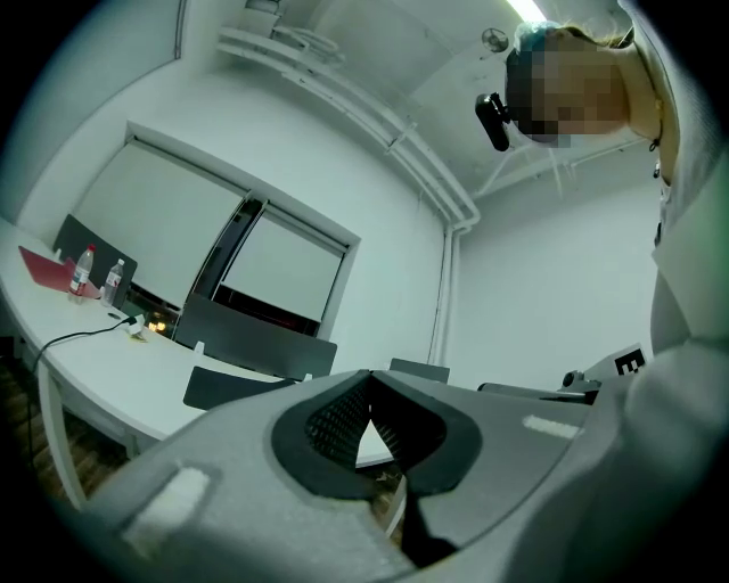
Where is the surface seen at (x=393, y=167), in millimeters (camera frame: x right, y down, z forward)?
(309, -1322, 1635)

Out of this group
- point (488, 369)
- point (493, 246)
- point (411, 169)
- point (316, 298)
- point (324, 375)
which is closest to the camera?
point (324, 375)

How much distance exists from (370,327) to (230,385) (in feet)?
2.890

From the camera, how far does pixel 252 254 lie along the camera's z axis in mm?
962

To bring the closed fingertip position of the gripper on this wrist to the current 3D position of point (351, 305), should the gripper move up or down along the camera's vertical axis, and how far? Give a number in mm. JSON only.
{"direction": "down", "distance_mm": 56}

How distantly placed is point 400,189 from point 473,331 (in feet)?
5.402

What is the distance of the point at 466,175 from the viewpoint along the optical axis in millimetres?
2019

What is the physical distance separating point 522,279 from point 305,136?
2346 millimetres

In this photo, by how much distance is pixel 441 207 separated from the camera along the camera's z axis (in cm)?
182.9

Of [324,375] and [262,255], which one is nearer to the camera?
[324,375]

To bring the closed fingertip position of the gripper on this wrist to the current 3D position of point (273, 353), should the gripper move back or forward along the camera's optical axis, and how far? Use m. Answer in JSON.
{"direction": "forward", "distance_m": 0.636}

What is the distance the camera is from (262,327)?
73.2 cm

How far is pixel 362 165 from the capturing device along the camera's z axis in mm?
1370

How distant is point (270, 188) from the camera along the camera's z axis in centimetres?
91.0

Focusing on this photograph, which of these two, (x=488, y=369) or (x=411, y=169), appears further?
(x=411, y=169)

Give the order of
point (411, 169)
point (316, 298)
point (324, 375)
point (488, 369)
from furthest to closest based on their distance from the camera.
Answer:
point (411, 169), point (488, 369), point (316, 298), point (324, 375)

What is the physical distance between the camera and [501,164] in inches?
57.16

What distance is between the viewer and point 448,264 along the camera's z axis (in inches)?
72.94

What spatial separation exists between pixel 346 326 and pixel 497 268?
1.716m

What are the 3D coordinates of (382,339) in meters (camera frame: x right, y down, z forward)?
(0.125, 0.374, 1.227)

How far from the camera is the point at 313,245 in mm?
1215

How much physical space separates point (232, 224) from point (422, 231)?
5.517 ft

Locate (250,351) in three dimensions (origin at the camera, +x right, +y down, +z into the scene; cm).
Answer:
(-53.5, 29.0, 68.9)

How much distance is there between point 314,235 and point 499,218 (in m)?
2.235

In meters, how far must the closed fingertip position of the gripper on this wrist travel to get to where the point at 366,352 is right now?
1.090

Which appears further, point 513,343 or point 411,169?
point 411,169

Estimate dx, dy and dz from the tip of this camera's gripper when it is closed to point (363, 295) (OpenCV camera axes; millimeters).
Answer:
(-16, -9, 1072)
